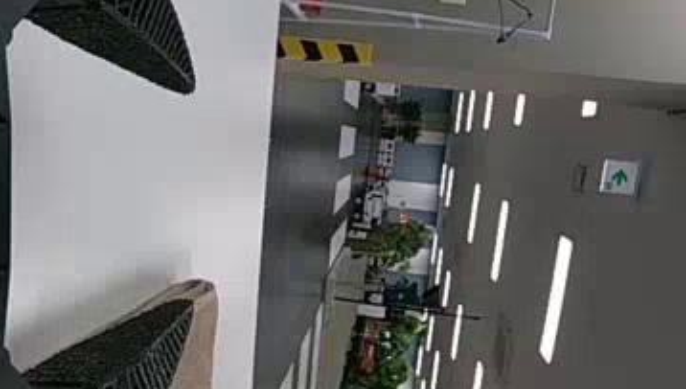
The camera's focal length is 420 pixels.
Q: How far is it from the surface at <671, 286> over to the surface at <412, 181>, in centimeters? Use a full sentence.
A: The direct distance between the surface at <671, 286> and the surface at <412, 181> works out to 968.5cm.
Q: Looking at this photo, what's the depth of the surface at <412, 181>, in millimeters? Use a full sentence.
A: The camera is separated from the surface at <412, 181> by 12043mm.
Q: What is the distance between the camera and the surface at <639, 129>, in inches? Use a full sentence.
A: From where the picture was taken, the surface at <639, 129> is about 115.1in away.
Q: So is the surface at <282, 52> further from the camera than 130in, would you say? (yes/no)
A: no
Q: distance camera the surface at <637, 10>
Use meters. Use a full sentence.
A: Seen from the camera, the surface at <637, 10> lies at a depth of 1.835m.
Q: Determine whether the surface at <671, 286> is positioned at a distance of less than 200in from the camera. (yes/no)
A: yes
